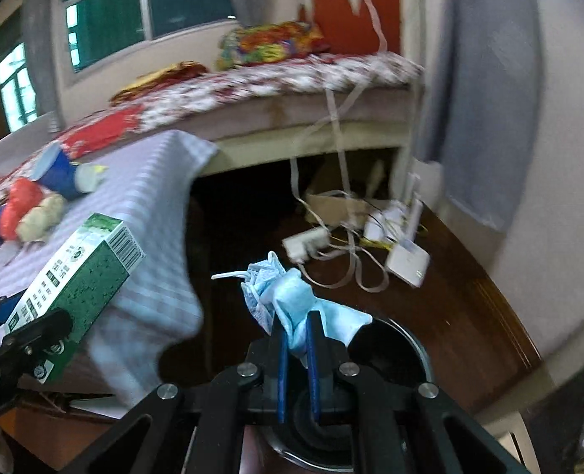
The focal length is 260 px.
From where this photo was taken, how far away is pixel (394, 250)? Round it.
71 centimetres.

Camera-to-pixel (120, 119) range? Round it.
54 centimetres.

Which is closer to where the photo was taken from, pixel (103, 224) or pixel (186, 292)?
Pixel (103, 224).

